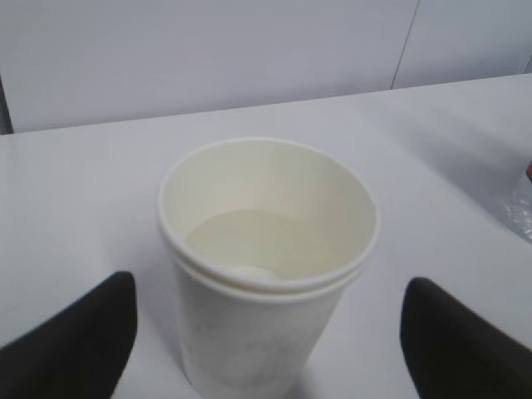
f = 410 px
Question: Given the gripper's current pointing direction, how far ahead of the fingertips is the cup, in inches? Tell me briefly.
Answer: About 2.2 inches, forward only.

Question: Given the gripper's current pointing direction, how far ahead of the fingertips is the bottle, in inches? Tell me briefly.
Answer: About 6.5 inches, forward only.

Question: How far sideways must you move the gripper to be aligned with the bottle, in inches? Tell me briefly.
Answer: Something like 6.9 inches to the right.

